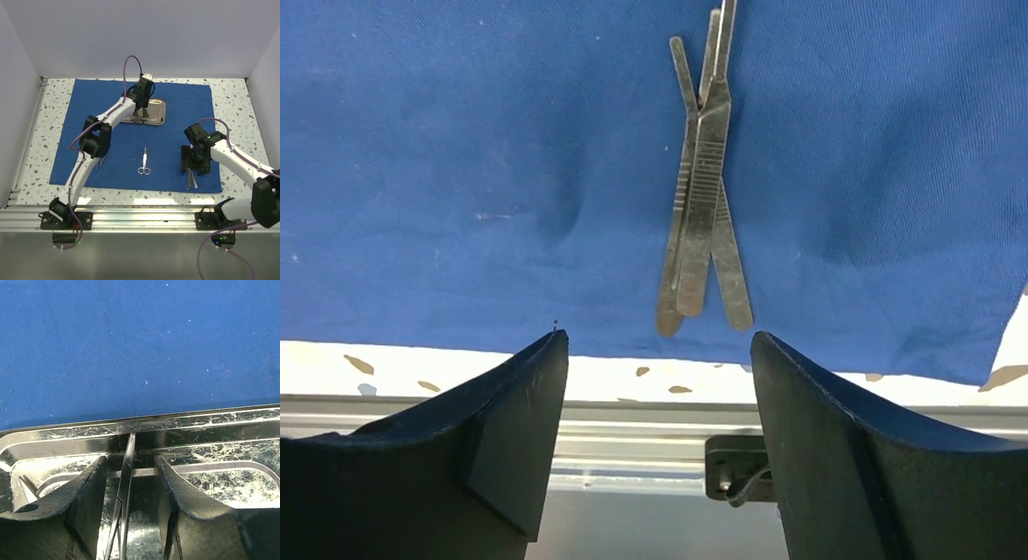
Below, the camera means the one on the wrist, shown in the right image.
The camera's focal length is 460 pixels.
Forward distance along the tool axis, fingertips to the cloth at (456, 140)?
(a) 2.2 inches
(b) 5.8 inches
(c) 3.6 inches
a
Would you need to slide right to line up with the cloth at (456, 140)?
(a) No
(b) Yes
a
